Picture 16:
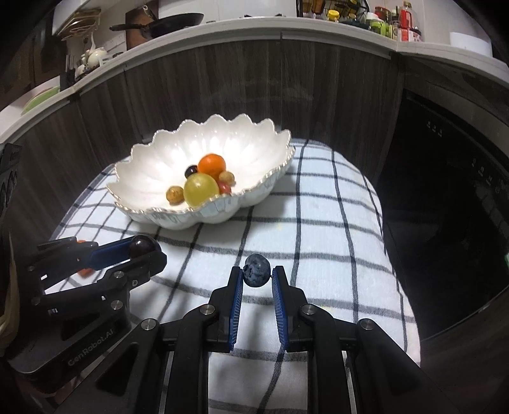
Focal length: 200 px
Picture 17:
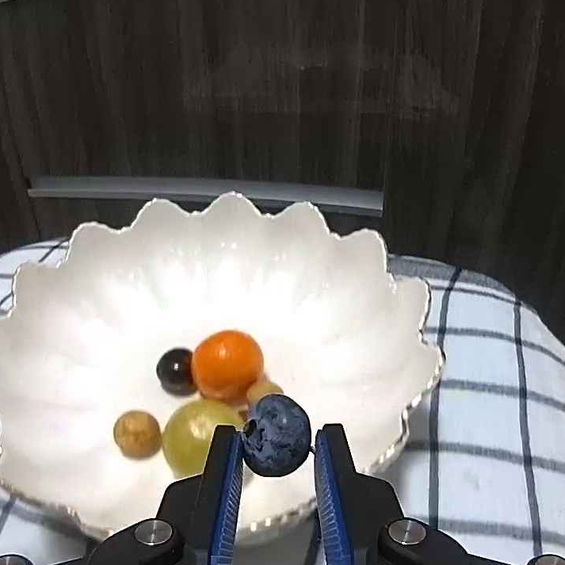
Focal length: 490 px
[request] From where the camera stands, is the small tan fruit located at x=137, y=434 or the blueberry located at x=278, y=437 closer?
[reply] the blueberry
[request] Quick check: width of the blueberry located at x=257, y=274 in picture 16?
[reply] about 0.017 meters
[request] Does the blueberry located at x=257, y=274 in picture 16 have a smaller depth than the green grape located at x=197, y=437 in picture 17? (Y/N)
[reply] Y
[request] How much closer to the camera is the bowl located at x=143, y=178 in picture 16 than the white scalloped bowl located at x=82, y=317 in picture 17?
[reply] 0.050 meters
